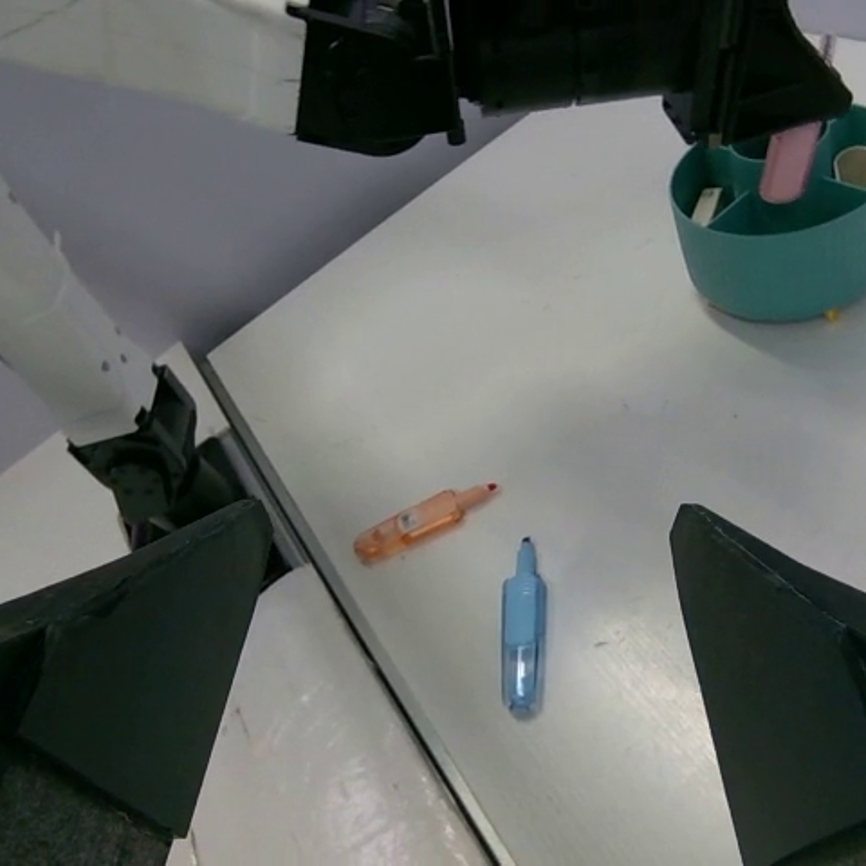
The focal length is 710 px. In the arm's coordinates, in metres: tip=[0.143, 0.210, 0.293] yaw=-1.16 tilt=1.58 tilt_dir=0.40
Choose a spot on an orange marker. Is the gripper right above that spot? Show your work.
Orange marker: at (439, 513)
Where the gripper would land: (695, 815)
Gap right in the picture ≈ -0.143 m
Gap up in the picture ≈ 0.203 m
Picture right, in the arm's axes = (cos(yaw), sin(yaw)) = (cos(-1.16), sin(-1.16)) = (0.399, -0.917)
Picture up, in the arm's axes = (-sin(yaw), cos(yaw)) = (0.917, 0.399)
Move = gap right * picture right + gap up * picture up = -0.143 * (0.399, -0.917) + 0.203 * (0.917, 0.399) = (0.129, 0.212) m
New position = tip + move = (0.143, 0.210) + (0.129, 0.212) = (0.272, 0.422) m
Distance to move = sqrt(0.129^2 + 0.212^2) = 0.248 m
Lined up (within 0.02 m)? 0.248 >= 0.02, so no
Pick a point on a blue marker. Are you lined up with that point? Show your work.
Blue marker: at (524, 590)
Where the gripper would land: (695, 815)
Gap right in the picture ≈ -0.080 m
Gap up in the picture ≈ 0.131 m
Picture right, in the arm's axes = (cos(yaw), sin(yaw)) = (cos(-1.16), sin(-1.16)) = (0.399, -0.917)
Picture up, in the arm's axes = (-sin(yaw), cos(yaw)) = (0.917, 0.399)
Move = gap right * picture right + gap up * picture up = -0.080 * (0.399, -0.917) + 0.131 * (0.917, 0.399) = (0.088, 0.126) m
New position = tip + move = (0.143, 0.210) + (0.088, 0.126) = (0.231, 0.336) m
Distance to move = sqrt(0.088^2 + 0.126^2) = 0.154 m
Lined up (within 0.02 m)? 0.154 >= 0.02, so no
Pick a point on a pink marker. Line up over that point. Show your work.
Pink marker: at (789, 163)
Where the gripper would land: (695, 815)
Gap right in the picture ≈ 0.132 m
Gap up in the picture ≈ 0.300 m
Picture right, in the arm's axes = (cos(yaw), sin(yaw)) = (cos(-1.16), sin(-1.16)) = (0.399, -0.917)
Picture up, in the arm's axes = (-sin(yaw), cos(yaw)) = (0.917, 0.399)
Move = gap right * picture right + gap up * picture up = 0.132 * (0.399, -0.917) + 0.300 * (0.917, 0.399) = (0.328, -0.001) m
New position = tip + move = (0.143, 0.210) + (0.328, -0.001) = (0.471, 0.209) m
Distance to move = sqrt(0.328^2 + (-0.001)^2) = 0.328 m
Already lined up (within 0.02 m)? 0.328 >= 0.02, so no
